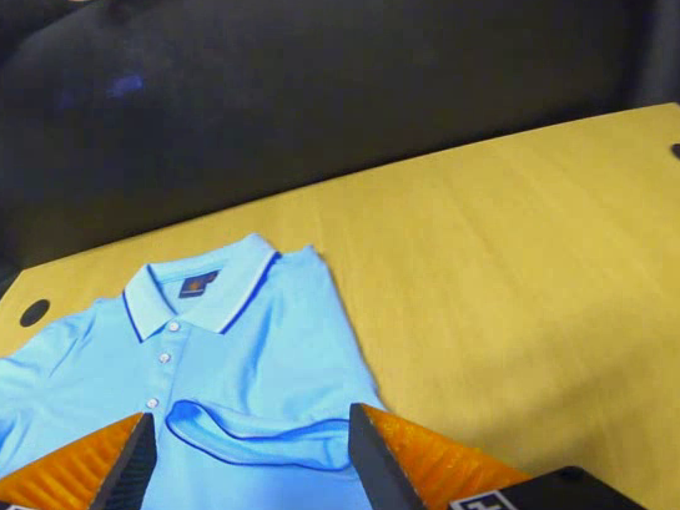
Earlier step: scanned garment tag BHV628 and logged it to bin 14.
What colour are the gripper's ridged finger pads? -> Orange
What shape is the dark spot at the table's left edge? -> Round, like a disc
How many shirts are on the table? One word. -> One
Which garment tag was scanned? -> BHV628
How far do you reckon the blue shirt located at x=243, y=388 is from point x=199, y=398? -> Looks like 3.3 centimeters.
